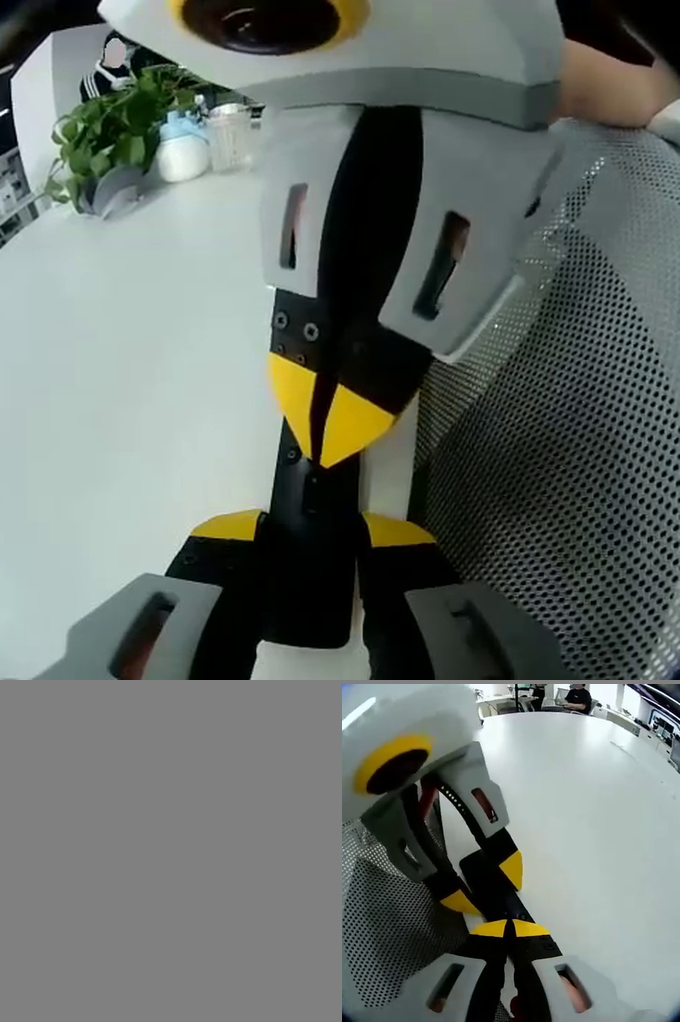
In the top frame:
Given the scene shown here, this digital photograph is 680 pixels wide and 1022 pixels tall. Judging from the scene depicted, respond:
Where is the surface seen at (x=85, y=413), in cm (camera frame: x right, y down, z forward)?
(-18.3, 5.1, 15.4)

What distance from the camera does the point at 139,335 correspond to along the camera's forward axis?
205 mm

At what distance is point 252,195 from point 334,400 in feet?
1.274

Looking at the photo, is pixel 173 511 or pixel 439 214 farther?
pixel 173 511

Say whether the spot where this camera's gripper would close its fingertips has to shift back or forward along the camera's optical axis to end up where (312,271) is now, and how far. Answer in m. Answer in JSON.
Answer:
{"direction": "back", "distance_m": 0.029}

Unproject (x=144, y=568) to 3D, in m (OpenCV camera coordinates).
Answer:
(-0.102, 0.122, 0.098)

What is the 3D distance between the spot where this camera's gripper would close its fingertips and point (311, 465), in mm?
17

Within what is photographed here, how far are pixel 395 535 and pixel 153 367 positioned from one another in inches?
7.54

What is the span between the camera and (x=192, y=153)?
0.483m

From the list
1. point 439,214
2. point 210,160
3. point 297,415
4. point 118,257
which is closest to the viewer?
point 439,214

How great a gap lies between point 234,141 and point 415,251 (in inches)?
23.70

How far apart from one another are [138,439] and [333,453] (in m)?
0.127

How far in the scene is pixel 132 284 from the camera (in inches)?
9.79

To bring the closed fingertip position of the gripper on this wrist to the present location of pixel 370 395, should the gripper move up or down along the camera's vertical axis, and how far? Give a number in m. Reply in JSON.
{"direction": "up", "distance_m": 0.038}

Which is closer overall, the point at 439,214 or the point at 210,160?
the point at 439,214

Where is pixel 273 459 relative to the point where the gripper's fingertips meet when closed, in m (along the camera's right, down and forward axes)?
(-0.022, 0.010, 0.035)

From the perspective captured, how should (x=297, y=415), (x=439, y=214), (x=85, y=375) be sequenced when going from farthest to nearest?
(x=85, y=375), (x=297, y=415), (x=439, y=214)

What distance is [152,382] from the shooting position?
0.178 m

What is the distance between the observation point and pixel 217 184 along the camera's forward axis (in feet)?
1.481

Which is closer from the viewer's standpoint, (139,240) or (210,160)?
(139,240)

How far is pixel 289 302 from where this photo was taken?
10.4 cm

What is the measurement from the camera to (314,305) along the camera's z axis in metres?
0.099

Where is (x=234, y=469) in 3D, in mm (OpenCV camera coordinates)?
(-58, 72, 148)

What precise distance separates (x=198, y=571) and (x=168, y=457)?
0.111 m

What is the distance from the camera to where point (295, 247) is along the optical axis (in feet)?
0.303

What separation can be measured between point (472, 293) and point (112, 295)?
0.314 m

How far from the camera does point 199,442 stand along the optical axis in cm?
15.5
